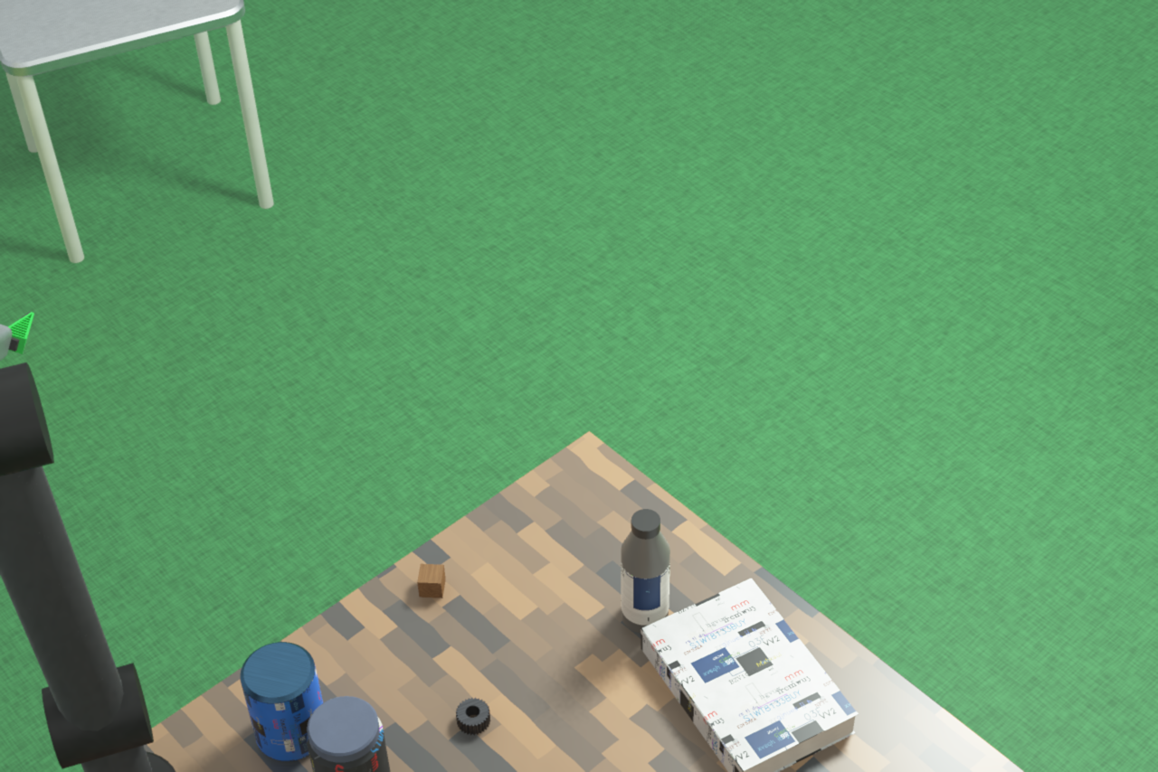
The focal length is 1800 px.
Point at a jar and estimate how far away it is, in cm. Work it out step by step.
Pixel: (346, 738)
Edge pixels: (308, 734), (384, 734)
Size in pixels = 384 - 308 = 76 px
True size ~ 7.2 cm
Distance = focal length * true size / size in pixels = 1800 * 7.2 / 76 = 170.5 cm
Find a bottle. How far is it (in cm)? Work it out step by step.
Pixel: (644, 572)
Edge pixels: (621, 571), (669, 571)
Size in pixels = 669 - 621 = 48 px
True size ~ 5.0 cm
Distance = focal length * true size / size in pixels = 1800 * 5.0 / 48 = 187.5 cm
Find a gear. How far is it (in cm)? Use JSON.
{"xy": [473, 710], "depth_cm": 185.4}
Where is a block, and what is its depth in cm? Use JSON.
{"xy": [431, 580], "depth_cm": 195.3}
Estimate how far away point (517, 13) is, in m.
4.016
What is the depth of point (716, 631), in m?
1.886
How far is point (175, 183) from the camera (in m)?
3.611
